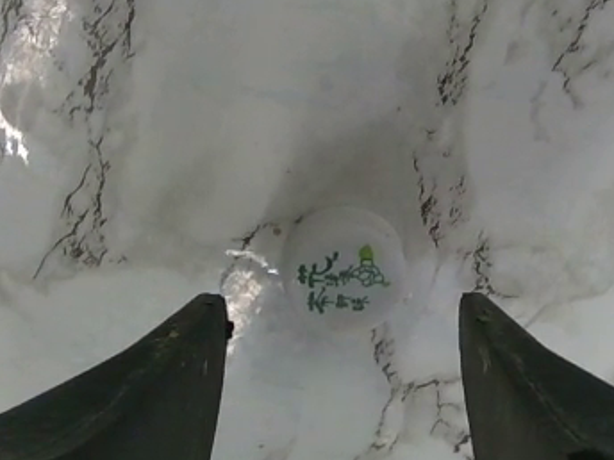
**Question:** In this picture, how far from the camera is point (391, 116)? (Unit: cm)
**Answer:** 16.1

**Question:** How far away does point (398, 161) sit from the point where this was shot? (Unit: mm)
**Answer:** 165

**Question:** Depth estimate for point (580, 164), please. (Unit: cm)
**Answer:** 16.6

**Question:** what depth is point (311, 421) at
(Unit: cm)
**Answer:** 19.3

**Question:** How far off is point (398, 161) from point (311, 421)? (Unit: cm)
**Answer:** 7.7

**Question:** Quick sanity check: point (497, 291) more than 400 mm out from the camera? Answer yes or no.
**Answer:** No.

